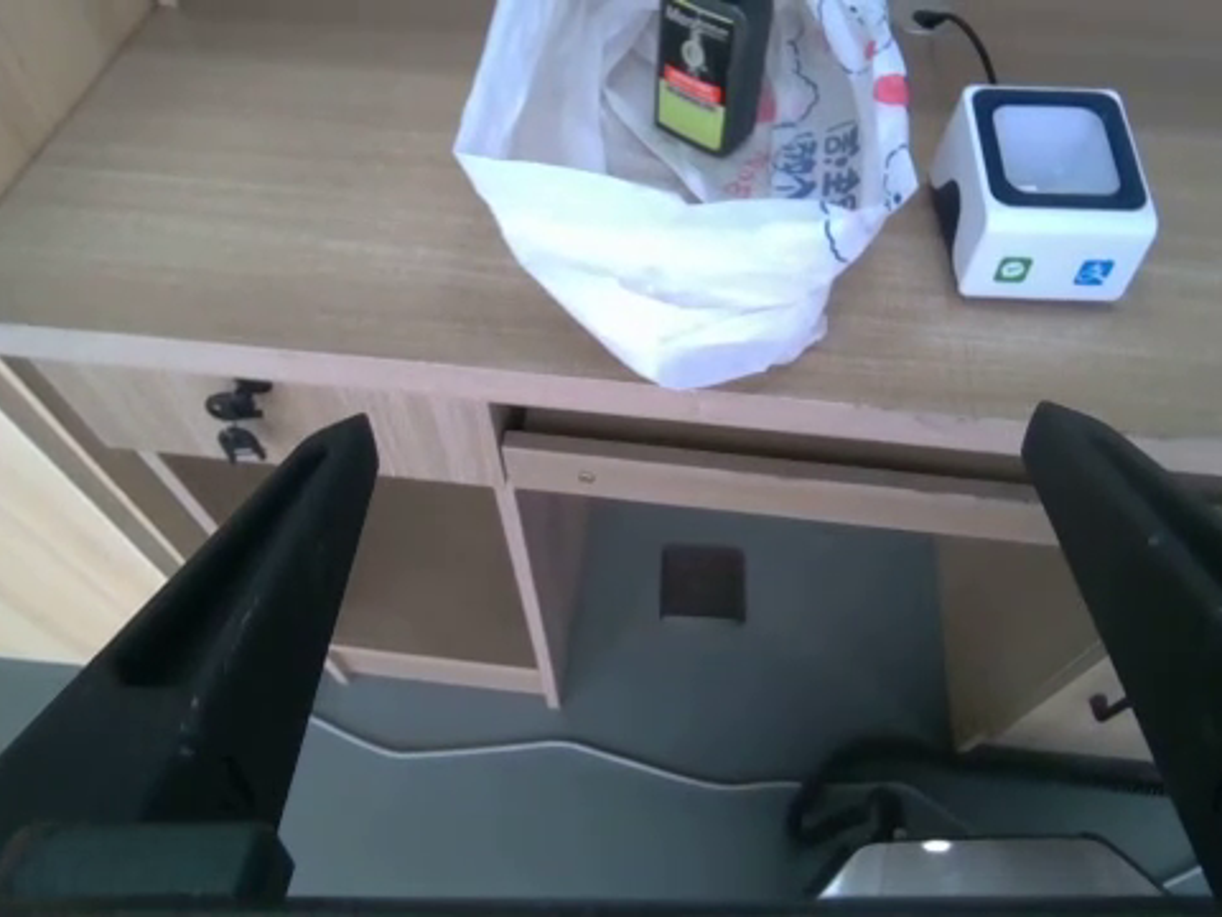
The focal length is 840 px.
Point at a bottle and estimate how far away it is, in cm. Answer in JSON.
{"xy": [696, 39], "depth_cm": 48.3}
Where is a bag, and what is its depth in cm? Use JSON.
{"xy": [688, 245], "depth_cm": 39.8}
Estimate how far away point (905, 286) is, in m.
0.481
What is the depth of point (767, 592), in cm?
113.6
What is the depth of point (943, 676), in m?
1.073
